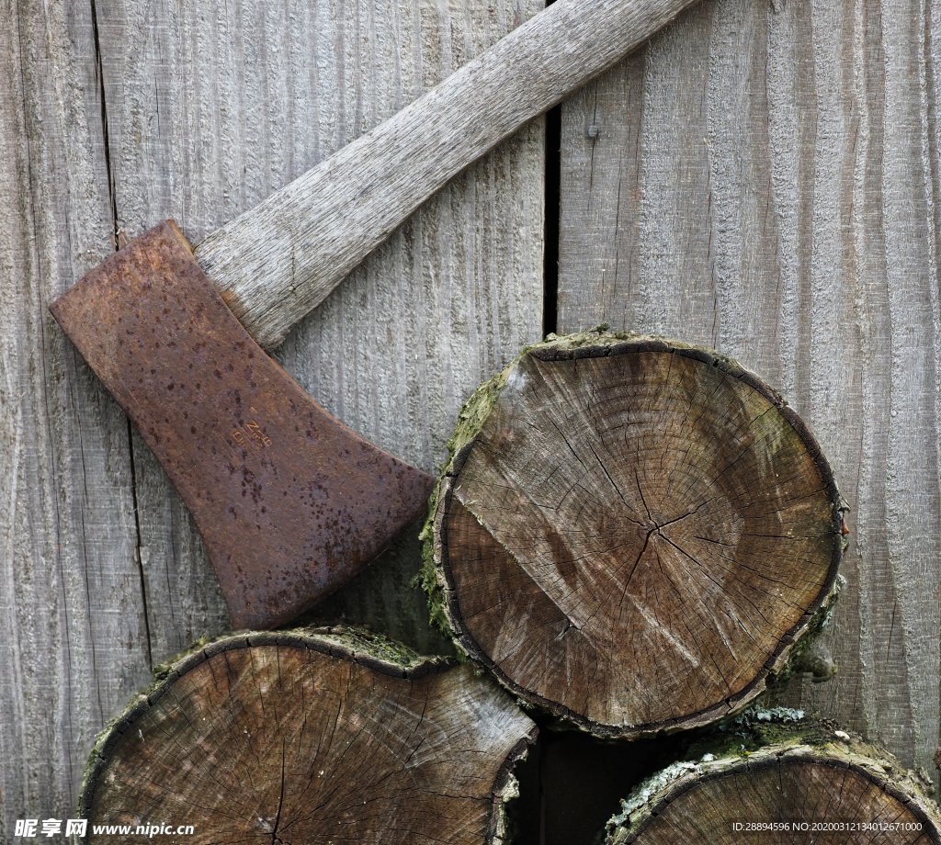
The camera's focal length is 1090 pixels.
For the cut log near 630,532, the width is 17.0 cm.
